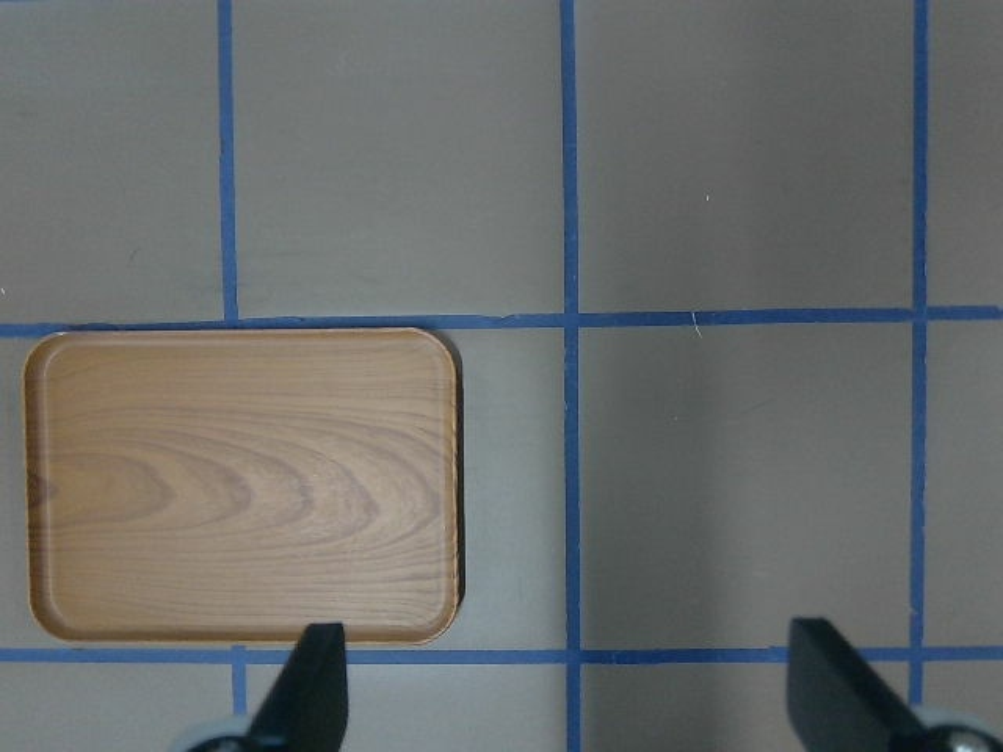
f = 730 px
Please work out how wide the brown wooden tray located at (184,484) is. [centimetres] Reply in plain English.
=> In reality, the brown wooden tray located at (184,484) is 31.0 cm wide.
